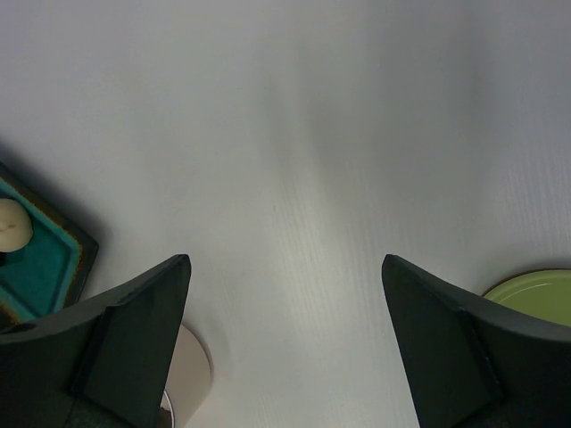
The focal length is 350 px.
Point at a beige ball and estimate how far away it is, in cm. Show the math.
Location: (16, 232)
Edges: (16, 201), (16, 250)
Span in pixels = 250 - 201 = 49 px
True span ~ 5.2 cm
Depth = focal length * true span / span in pixels = 350 * 5.2 / 49 = 37.1 cm
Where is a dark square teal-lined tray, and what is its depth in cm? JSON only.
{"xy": [42, 275], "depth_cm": 40.1}
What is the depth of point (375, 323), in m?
0.28
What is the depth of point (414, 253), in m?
0.26
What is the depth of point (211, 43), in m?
0.28
